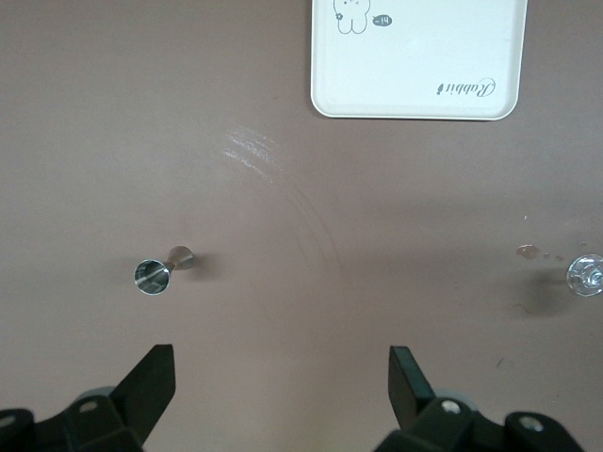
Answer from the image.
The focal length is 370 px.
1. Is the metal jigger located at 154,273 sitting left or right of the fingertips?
Left.
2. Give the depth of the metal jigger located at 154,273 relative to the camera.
Around 480mm.
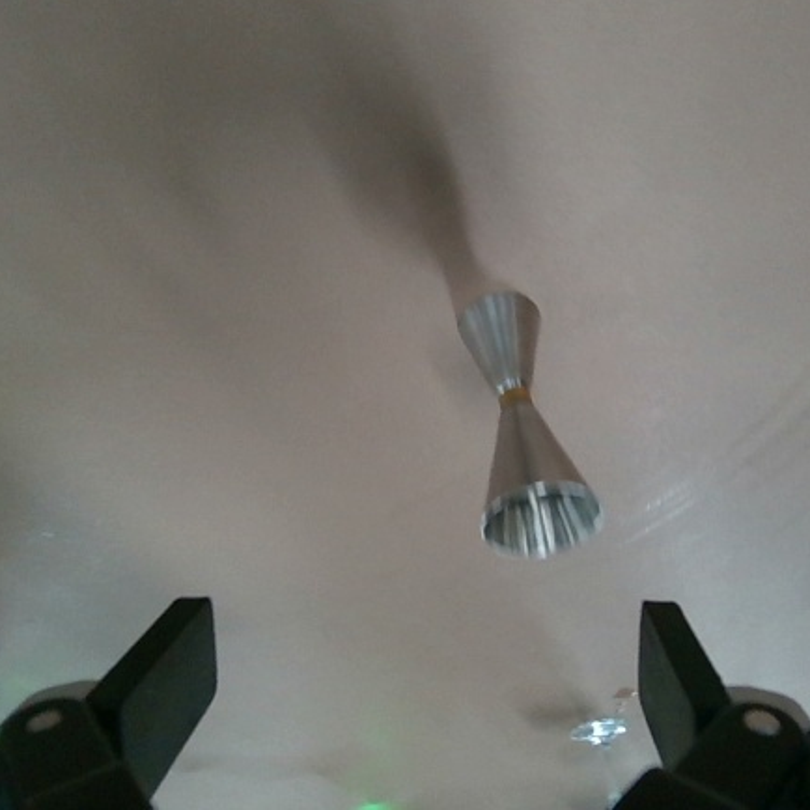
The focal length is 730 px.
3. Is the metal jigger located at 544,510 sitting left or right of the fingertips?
Right.
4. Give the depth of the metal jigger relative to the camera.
Around 281mm.
